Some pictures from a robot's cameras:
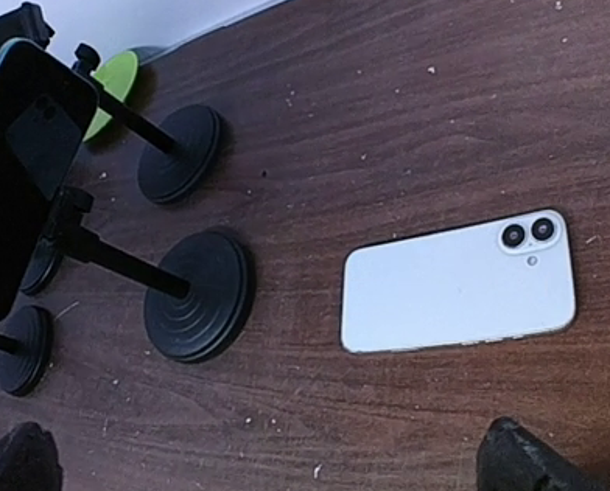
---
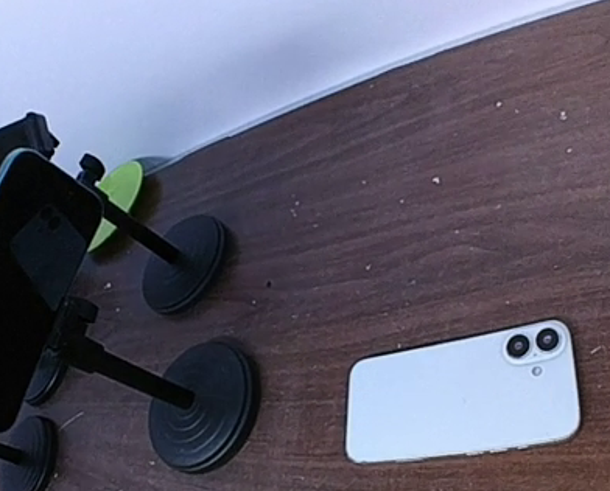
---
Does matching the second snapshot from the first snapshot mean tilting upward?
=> Yes
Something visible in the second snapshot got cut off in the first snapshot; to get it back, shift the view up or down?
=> Up
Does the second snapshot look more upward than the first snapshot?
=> Yes
